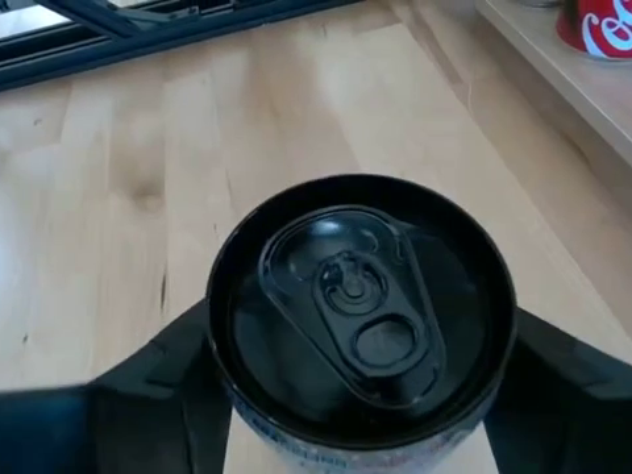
| the spot at (28, 69) or the spot at (245, 307) in front | spot at (245, 307) |
| shallower of the spot at (520, 73) and the spot at (319, 40) | spot at (520, 73) |
| the spot at (170, 341) distance from viewpoint (inches) | 2.9 |
| more remote of the spot at (597, 292) and the spot at (454, 21) | spot at (454, 21) |
| straight-line distance the spot at (28, 69) to the spot at (520, 73) (inches) | 18.5 |
| true distance the spot at (319, 40) to the spot at (245, 307) (inches) | 15.3 |
| the spot at (597, 292) / the spot at (170, 341) distance (inches) | 9.4 |
